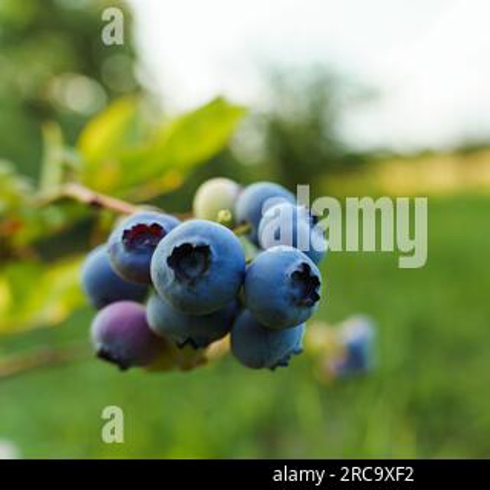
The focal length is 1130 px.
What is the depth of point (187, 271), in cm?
17.9
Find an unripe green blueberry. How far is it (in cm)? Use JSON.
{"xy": [215, 198], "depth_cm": 20.6}
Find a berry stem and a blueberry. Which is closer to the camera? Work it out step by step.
Berry stem: at (92, 198), depth ≈ 20.9 cm
Blueberry: at (198, 267), depth ≈ 17.8 cm
Compare the depths: 17.8 < 20.9
Answer: blueberry
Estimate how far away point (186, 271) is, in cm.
18.0
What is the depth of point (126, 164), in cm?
26.0
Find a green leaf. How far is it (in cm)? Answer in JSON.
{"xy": [153, 150], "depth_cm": 25.3}
